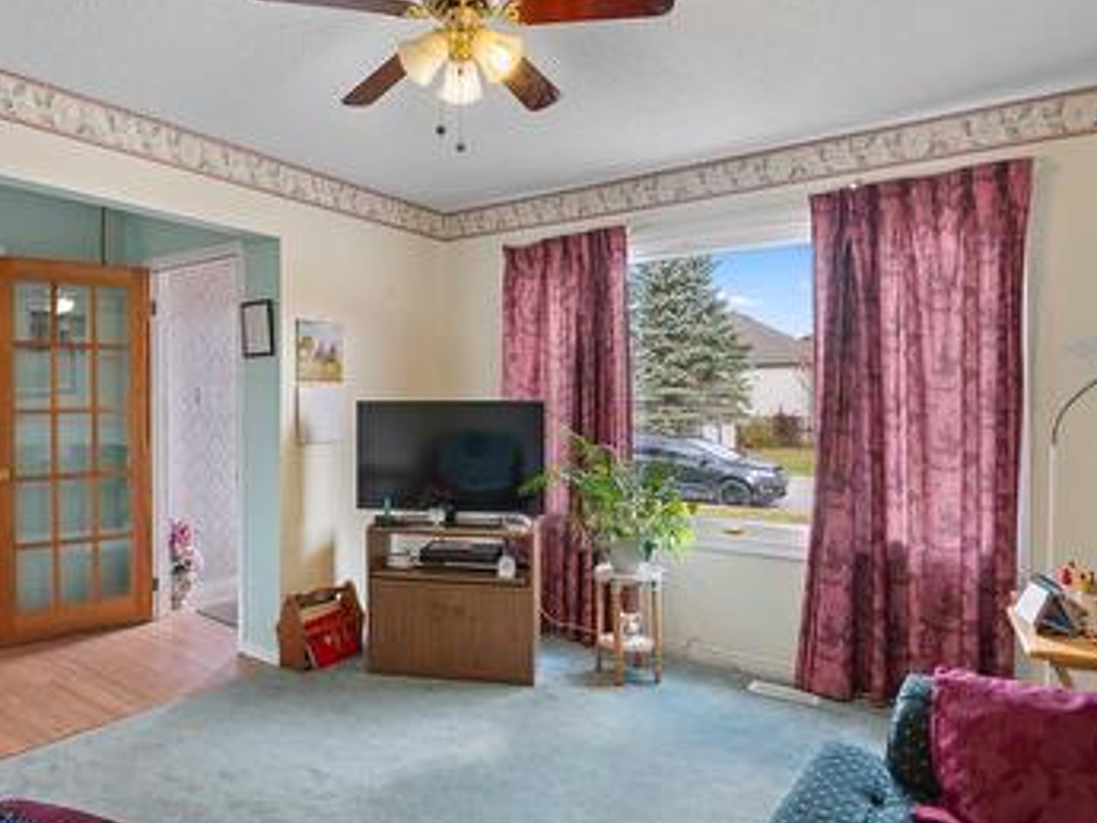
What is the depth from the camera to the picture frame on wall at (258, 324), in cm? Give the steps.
Edges: (257, 298), (260, 358)
Physical size across the view: about 30.6 cm
Apparent size = sqrt((260 - 257)^2 + (358 - 298)^2) = 60 px
Focal length: about 760 px
Depth = focal length * physical size / apparent size = 760 * 30.6 / 60 = 387.6 cm
